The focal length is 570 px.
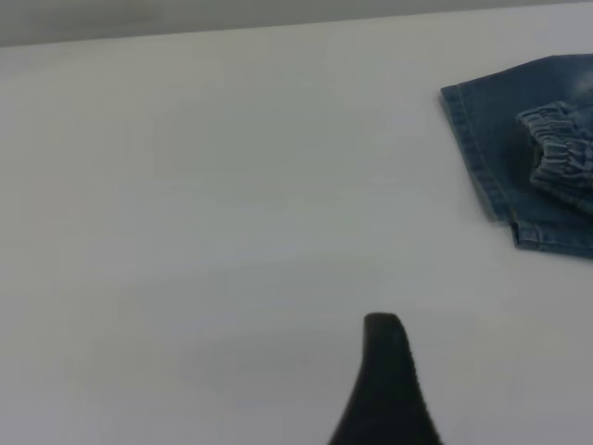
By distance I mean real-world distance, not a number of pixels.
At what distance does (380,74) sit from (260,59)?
0.140 metres

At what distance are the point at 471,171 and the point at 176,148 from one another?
0.976 feet

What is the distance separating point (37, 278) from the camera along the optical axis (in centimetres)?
50.2

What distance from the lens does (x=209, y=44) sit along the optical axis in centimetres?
68.1

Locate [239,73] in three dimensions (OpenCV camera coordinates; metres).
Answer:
(-0.072, -0.177, 0.650)

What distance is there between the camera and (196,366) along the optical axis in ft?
1.479

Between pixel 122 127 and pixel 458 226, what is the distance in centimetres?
36.0

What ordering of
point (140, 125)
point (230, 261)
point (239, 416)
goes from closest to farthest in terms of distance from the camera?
point (239, 416) < point (230, 261) < point (140, 125)

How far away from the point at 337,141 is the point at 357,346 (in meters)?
0.226

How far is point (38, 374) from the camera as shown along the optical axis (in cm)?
45.1

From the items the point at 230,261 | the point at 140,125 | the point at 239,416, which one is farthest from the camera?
the point at 140,125

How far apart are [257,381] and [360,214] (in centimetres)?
18.4

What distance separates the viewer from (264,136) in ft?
1.947

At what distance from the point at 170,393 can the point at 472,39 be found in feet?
1.697

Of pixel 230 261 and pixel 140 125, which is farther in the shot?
pixel 140 125

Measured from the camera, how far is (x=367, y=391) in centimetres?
9.3

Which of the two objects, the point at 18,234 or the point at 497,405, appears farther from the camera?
the point at 18,234

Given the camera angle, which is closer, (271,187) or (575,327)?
(575,327)

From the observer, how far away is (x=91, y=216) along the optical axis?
54.0 centimetres

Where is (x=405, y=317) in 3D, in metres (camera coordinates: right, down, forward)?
(0.085, 0.074, 0.473)

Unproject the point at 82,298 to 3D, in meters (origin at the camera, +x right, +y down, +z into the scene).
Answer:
(-0.188, 0.059, 0.489)

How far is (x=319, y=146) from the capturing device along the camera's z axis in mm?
583

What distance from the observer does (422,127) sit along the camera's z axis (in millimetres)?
595
